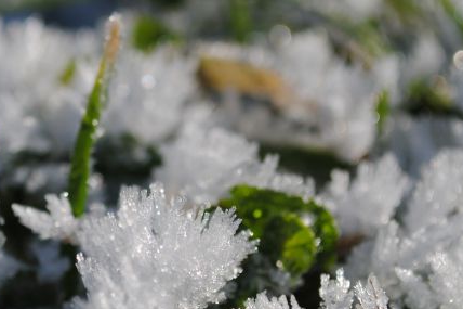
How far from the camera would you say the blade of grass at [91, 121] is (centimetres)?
It's roughly 16.5 cm from the lens.
